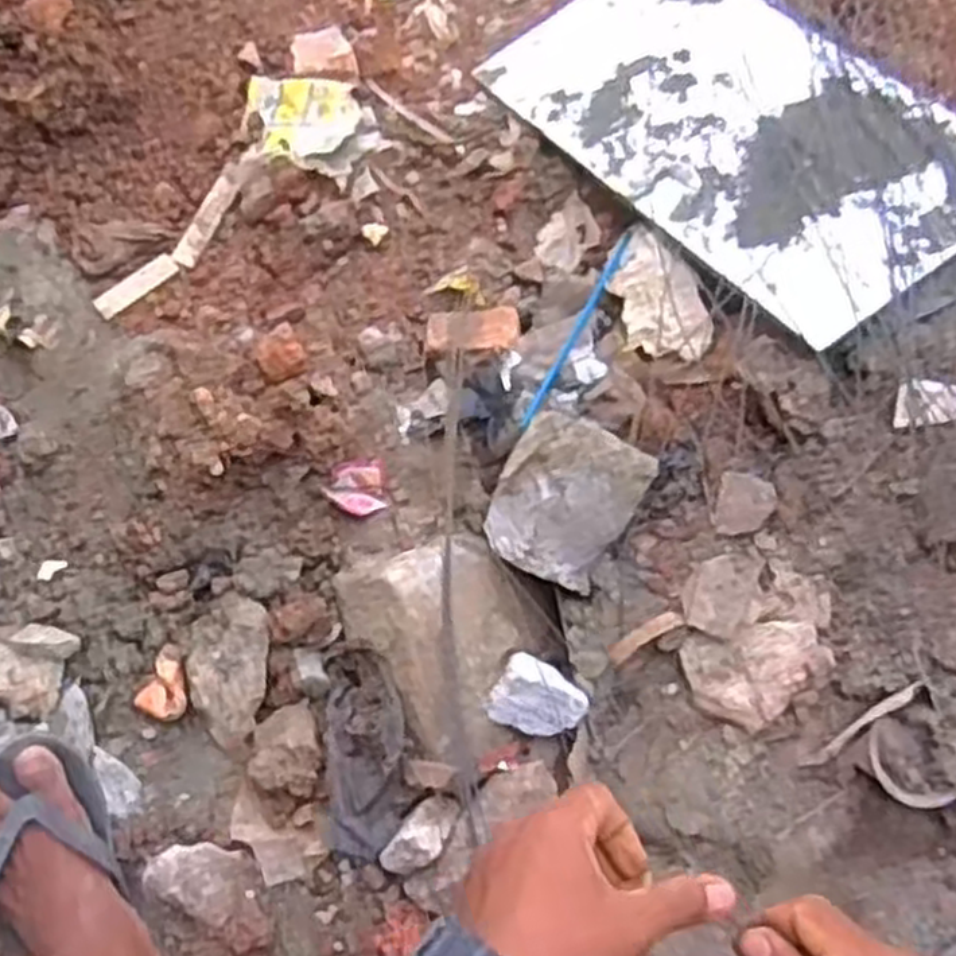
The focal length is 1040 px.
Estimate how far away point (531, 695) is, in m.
0.859
